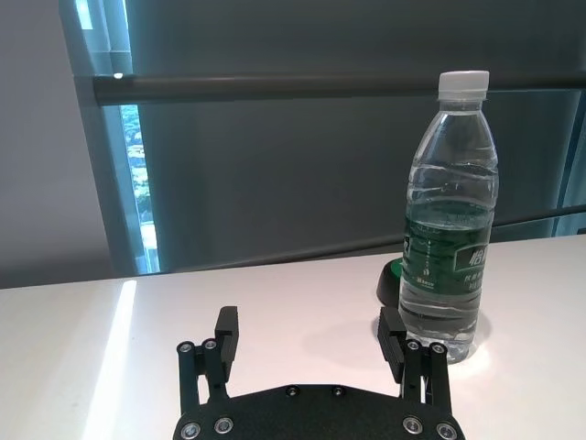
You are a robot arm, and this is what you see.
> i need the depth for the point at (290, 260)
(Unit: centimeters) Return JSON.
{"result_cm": 77.5}
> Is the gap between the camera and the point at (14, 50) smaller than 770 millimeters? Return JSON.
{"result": true}
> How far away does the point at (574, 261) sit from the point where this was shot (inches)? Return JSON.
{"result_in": 18.3}
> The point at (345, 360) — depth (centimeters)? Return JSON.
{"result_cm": 30.6}
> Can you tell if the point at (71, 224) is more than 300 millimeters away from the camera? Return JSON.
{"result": true}
